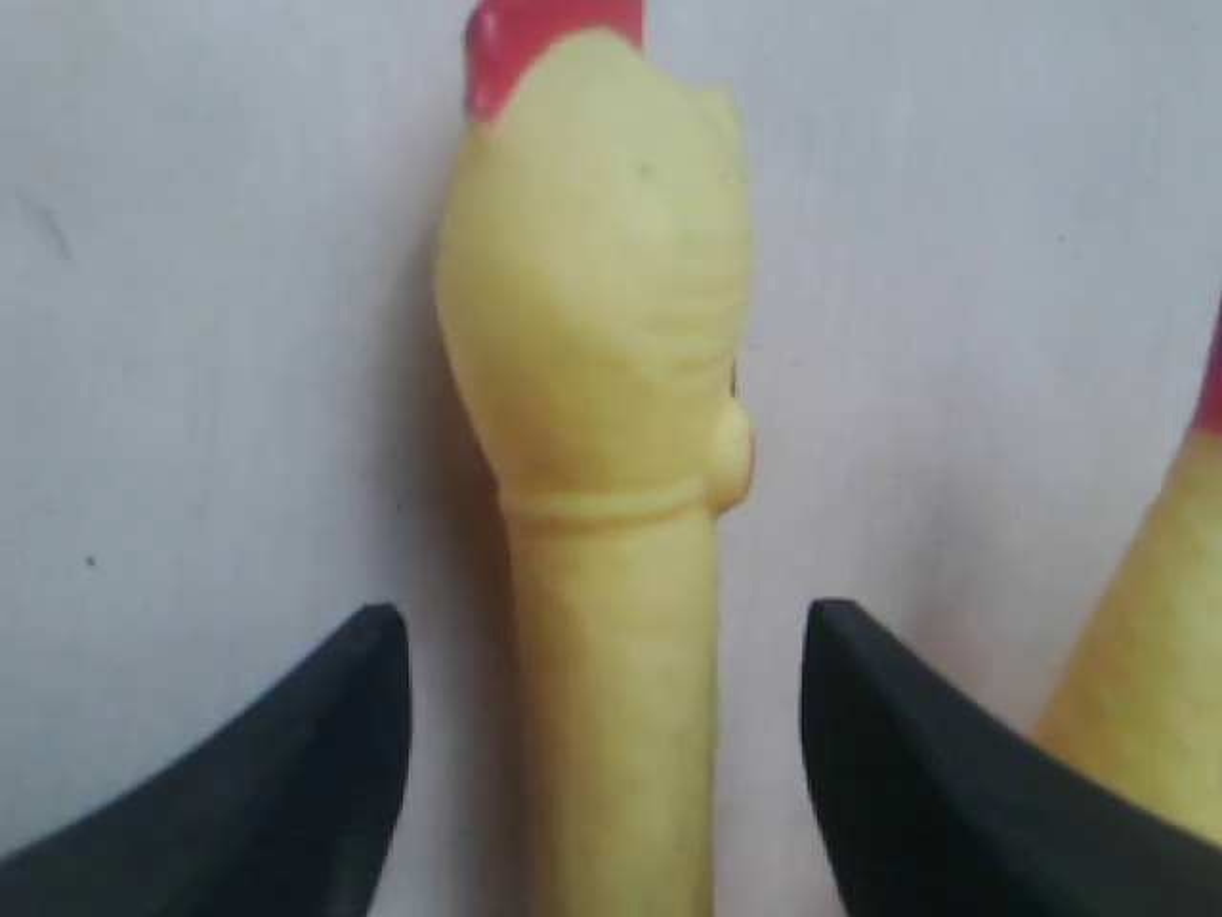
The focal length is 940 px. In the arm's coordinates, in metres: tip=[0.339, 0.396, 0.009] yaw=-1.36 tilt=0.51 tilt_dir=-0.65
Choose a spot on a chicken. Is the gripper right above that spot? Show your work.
Chicken: pixel (596, 249)
Going straight down, the gripper lands at: (603, 667)
Offset right in the image ≈ -0.014 m
Offset up in the image ≈ 0.048 m
Image right, in the arm's axes = (cos(yaw), sin(yaw)) = (cos(-1.36), sin(-1.36)) = (0.209, -0.978)
Image up, in the arm's axes = (-sin(yaw), cos(yaw)) = (0.978, 0.209)
Move = offset right * image right + offset up * image up = -0.014 * (0.209, -0.978) + 0.048 * (0.978, 0.209) = (0.044, 0.024) m
Goal = tip + move = (0.339, 0.396) + (0.044, 0.024) = (0.383, 0.420) m
Length of the move = sqrt(0.044^2 + 0.024^2) = 0.050 m
Lined up (within 0.02 m)? 0.050 >= 0.02, so no
